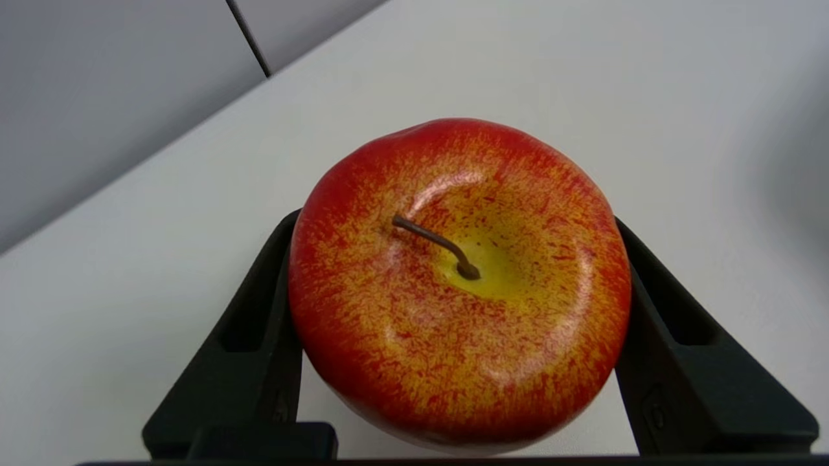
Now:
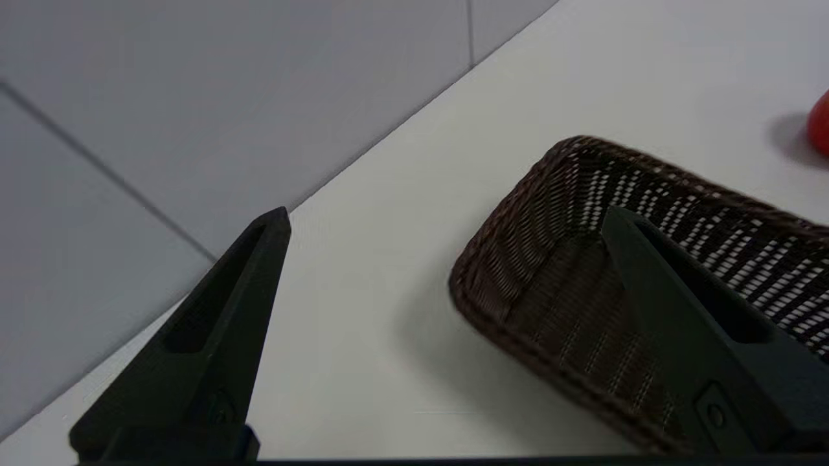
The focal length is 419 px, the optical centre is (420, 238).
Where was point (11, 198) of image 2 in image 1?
out of view
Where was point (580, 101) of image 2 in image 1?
out of view
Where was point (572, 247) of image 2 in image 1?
out of view
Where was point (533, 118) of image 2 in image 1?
out of view
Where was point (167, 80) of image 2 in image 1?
out of view
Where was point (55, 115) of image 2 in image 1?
out of view
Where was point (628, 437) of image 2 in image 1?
out of view
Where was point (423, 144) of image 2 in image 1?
out of view
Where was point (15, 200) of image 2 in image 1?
out of view
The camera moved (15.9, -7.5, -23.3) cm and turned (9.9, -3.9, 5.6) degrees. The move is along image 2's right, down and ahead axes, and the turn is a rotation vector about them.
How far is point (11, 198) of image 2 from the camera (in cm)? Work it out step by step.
Match in image 1: out of view, so can't triangulate
Estimated depth ≈ 30.4 cm
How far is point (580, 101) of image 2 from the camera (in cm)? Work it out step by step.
Match in image 1: out of view, so can't triangulate
Estimated depth ≈ 50.7 cm
